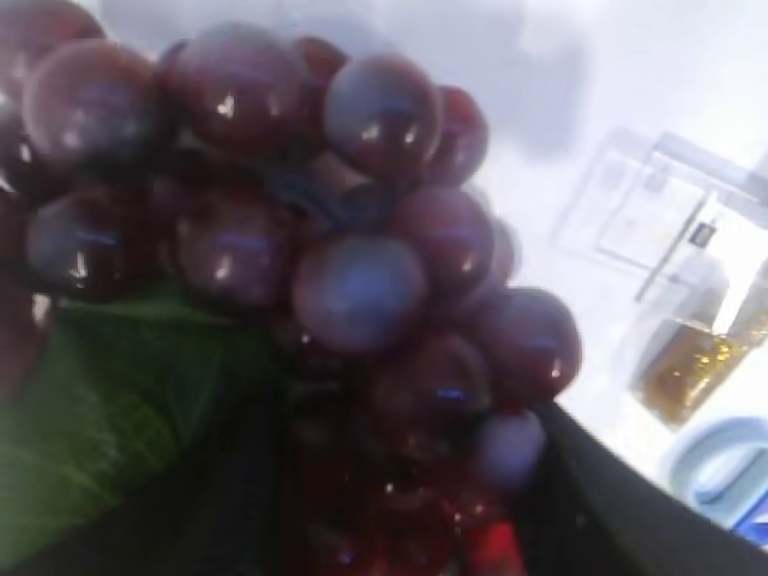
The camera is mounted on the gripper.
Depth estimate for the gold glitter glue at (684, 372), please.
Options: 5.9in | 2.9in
5.9in
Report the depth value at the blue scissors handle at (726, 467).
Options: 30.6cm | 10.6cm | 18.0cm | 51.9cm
18.0cm
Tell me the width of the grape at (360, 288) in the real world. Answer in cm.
1.9cm
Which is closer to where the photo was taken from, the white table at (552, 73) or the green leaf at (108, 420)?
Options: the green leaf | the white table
the green leaf
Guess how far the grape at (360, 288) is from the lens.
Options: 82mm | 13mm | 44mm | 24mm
82mm
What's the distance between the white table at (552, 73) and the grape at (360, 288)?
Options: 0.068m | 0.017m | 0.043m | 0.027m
0.068m
